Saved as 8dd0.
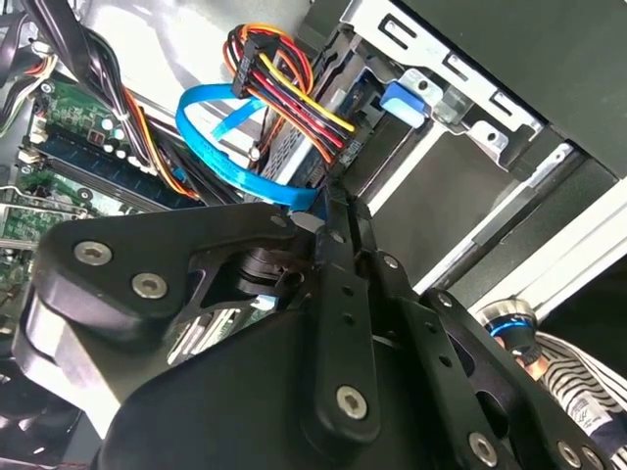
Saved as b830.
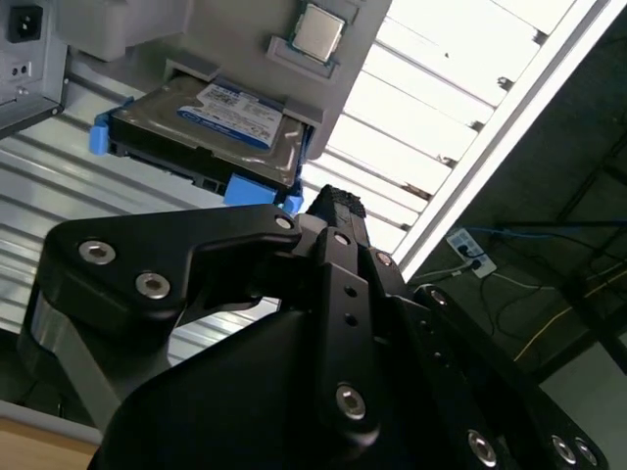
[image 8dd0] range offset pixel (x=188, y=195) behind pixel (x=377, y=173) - 11.8 cm
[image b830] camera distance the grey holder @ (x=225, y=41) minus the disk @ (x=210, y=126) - 7.8 cm
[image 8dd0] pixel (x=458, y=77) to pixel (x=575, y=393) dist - 58.4 cm
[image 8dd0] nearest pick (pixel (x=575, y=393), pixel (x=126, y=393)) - Pixel (x=126, y=393)
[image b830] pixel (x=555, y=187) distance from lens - 125.0 cm
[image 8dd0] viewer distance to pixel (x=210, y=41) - 26.8 cm
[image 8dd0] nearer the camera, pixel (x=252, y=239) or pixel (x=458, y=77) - Pixel (x=252, y=239)
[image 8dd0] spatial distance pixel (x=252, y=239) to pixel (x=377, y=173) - 8.0 cm
